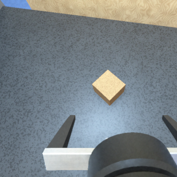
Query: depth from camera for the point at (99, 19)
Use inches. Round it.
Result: 23 in
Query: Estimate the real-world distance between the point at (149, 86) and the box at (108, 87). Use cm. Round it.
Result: 15 cm
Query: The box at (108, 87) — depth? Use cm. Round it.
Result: 39 cm
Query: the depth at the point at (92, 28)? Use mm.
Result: 564 mm
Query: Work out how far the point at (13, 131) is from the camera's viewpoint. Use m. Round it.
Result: 0.45 m
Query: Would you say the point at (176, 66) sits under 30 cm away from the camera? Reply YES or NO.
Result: NO
